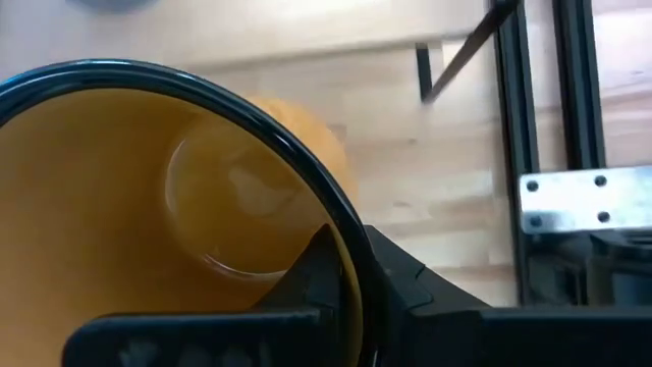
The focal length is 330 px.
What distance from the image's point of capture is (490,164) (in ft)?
1.051

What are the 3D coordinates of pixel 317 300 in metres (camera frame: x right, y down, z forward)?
(-0.001, 0.021, 0.061)

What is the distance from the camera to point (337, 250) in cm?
8.3

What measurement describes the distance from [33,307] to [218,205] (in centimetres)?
7.3

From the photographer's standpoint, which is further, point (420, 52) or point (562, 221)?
point (420, 52)

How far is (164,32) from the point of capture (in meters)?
0.351

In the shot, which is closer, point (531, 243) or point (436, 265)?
point (531, 243)

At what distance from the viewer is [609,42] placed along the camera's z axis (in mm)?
305

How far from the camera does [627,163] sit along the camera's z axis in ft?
1.000

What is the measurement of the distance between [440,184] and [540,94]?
0.125m

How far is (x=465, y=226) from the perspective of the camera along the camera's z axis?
32.3cm

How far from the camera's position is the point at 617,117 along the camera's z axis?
305mm

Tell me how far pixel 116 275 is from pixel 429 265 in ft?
0.892

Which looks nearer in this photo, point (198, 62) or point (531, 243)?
point (531, 243)

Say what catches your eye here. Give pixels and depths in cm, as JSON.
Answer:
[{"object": "mug", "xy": [229, 194], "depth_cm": 15.4}]

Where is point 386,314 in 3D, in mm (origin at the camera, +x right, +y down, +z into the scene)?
(14, 29, 74)

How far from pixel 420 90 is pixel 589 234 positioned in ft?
0.610

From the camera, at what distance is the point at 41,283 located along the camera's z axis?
0.114 meters
